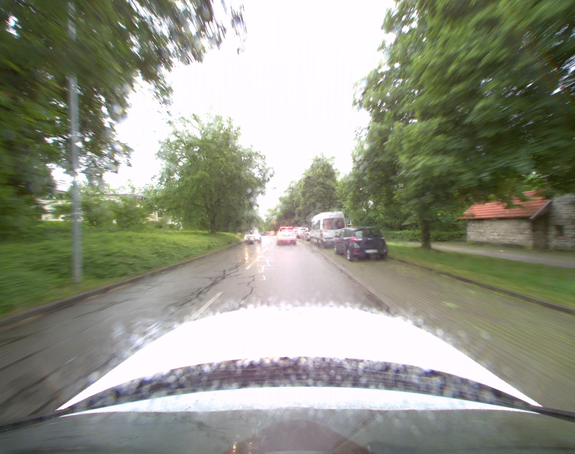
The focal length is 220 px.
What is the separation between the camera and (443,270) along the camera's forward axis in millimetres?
6400

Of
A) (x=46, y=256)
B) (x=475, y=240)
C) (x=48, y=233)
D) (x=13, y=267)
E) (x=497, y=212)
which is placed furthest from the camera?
(x=475, y=240)

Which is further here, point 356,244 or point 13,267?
point 356,244

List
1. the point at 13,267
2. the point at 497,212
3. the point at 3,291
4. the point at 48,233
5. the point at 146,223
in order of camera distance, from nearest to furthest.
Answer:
1. the point at 3,291
2. the point at 13,267
3. the point at 48,233
4. the point at 146,223
5. the point at 497,212

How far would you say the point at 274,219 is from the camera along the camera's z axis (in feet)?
253

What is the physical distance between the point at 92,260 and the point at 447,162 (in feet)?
36.4

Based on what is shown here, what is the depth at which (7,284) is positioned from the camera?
4473 mm

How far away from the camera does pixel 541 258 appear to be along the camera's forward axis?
39.9 ft

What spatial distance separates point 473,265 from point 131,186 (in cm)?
8637

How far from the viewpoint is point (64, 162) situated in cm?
619

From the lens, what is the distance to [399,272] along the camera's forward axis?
6.79 m

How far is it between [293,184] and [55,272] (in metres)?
63.3

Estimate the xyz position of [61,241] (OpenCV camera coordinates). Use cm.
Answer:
(-856, 59, 800)

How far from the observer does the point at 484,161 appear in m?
5.75

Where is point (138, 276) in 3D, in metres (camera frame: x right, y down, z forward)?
(-5.27, 1.72, 7.42)

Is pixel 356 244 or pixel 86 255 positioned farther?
pixel 356 244

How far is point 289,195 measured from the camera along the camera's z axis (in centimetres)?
6326

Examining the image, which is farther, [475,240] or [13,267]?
[475,240]

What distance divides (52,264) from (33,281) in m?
1.70

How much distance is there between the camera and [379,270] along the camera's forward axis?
712 cm

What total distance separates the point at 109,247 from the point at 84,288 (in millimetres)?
2617

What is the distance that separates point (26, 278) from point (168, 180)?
16.8 m

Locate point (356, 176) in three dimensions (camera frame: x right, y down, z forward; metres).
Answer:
(4.04, -3.04, 13.41)
